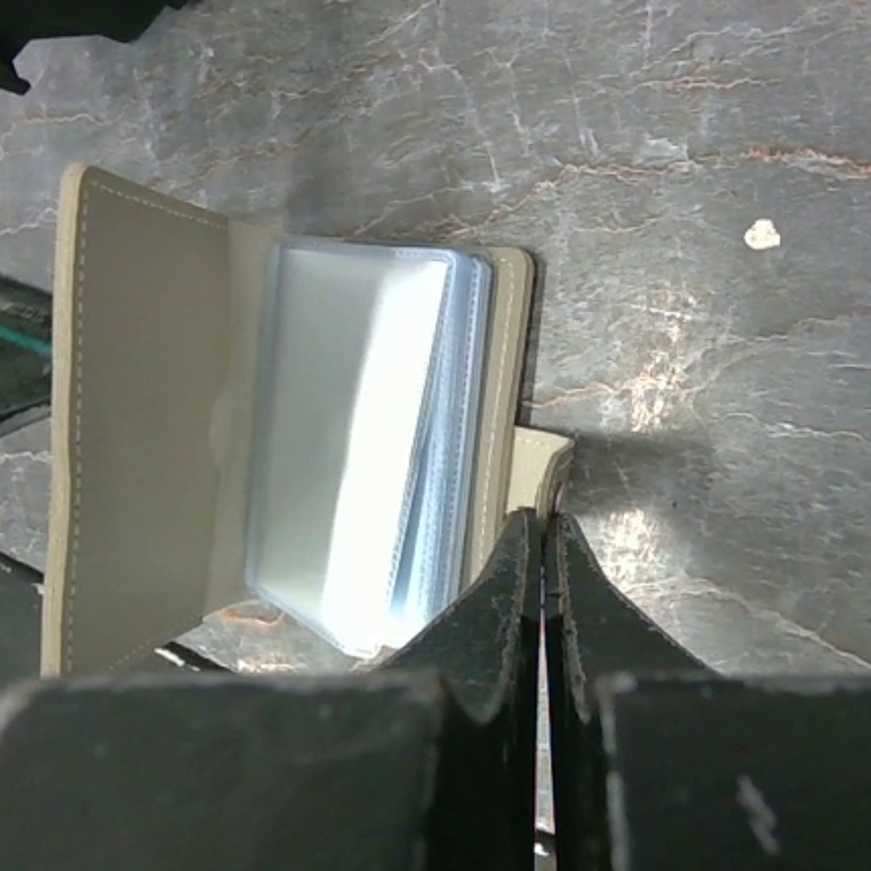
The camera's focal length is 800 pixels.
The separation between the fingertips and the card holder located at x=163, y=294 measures 9.6 cm.
